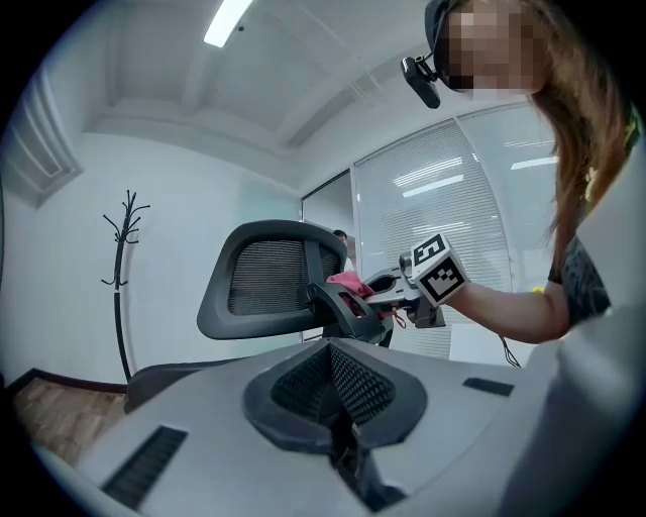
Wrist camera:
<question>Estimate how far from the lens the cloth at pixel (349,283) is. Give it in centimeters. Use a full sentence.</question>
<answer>The camera sees the cloth at pixel (349,283) at a depth of 25.9 cm.</answer>
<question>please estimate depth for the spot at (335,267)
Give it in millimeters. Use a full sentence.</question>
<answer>In camera coordinates, the spot at (335,267) has a depth of 363 mm.</answer>
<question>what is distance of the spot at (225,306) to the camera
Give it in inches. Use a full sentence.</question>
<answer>The distance from the camera to the spot at (225,306) is 7.3 in.</answer>
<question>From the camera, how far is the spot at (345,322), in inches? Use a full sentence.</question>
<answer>The camera is separated from the spot at (345,322) by 6.5 in.</answer>
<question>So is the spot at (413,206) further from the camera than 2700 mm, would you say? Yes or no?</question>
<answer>No.</answer>
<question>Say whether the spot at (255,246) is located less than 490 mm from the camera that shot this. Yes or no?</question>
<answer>Yes.</answer>
